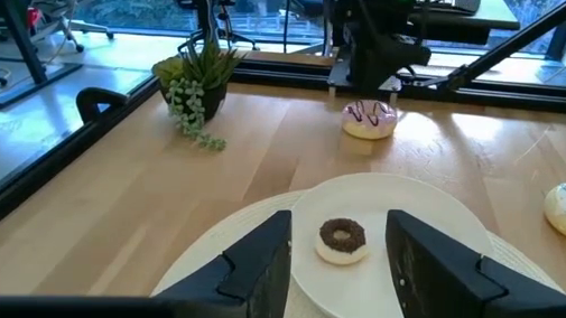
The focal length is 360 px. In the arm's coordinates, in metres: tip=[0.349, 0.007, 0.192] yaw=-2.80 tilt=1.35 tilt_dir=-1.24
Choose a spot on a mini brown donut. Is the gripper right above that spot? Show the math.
Mini brown donut: pixel (342, 250)
Where the gripper would land: below the image
Error right in the image ~ 0.025 m
Error up in the image ~ 0.154 m
Image right, in the arm's axes = (cos(yaw), sin(yaw)) = (cos(-2.80), sin(-2.80)) = (-0.942, -0.335)
Image up, in the arm's axes = (-sin(yaw), cos(yaw)) = (0.335, -0.942)
Move = error right * image right + error up * image up = 0.025 * (-0.942, -0.335) + 0.154 * (0.335, -0.942) = (0.028, -0.153) m
New position = tip + move = (0.349, 0.007) + (0.028, -0.153) = (0.377, -0.146) m
Length of the move = sqrt(0.028**2 + (-0.153)**2) = 0.156 m
Lined up (within 0.02 m)? 0.156 >= 0.02, so no
